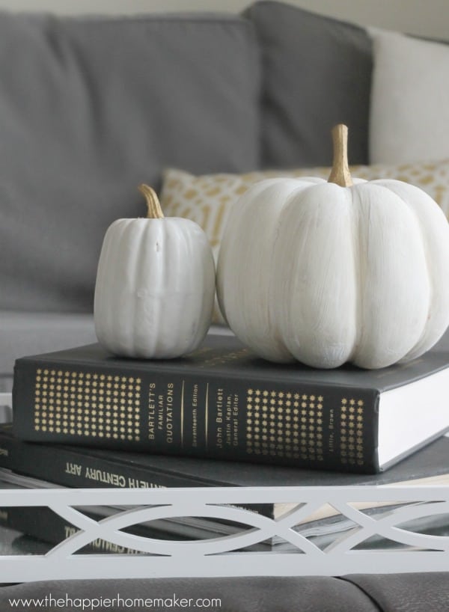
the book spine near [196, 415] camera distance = 83.4 cm
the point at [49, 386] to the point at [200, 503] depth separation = 12.2 cm
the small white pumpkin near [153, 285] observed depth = 88.1 cm
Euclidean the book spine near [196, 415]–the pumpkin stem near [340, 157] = 20.7 cm
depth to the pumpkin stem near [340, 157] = 88.6 cm
